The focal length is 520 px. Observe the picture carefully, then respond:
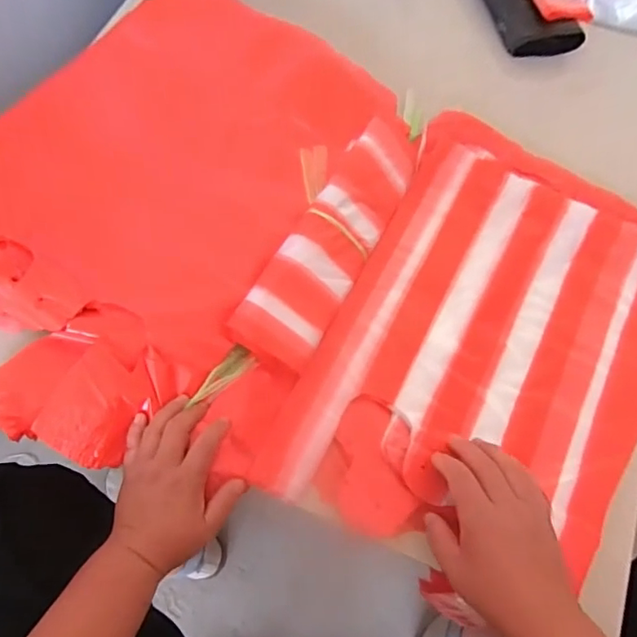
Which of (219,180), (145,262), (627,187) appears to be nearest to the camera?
(145,262)

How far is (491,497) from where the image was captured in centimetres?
43.2

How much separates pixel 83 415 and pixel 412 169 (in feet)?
1.45

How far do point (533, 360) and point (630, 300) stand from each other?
0.434 ft

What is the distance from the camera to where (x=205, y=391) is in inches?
19.56

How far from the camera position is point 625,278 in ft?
2.01

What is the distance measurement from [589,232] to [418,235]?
196 millimetres

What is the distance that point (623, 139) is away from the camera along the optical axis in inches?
31.04

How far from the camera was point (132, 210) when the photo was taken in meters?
0.56

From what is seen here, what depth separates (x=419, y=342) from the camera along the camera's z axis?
55.0cm

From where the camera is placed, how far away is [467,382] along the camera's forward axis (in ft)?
1.77

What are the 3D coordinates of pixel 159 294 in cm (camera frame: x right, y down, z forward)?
(-17.2, -2.4, 53.3)

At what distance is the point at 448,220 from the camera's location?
1.993 ft

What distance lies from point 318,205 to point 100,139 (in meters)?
0.27

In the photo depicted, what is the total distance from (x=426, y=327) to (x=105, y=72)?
0.49m

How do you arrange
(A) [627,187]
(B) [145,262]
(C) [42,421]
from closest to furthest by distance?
(C) [42,421] < (B) [145,262] < (A) [627,187]

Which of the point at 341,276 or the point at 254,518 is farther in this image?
the point at 254,518

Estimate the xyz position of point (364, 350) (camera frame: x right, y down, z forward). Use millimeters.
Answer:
(42, 35, 536)

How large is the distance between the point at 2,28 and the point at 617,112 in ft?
2.80

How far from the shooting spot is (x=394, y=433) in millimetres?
501

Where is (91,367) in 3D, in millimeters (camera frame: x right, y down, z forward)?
(-216, 47, 458)

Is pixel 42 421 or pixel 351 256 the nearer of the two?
pixel 42 421

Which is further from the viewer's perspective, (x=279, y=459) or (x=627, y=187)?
(x=627, y=187)
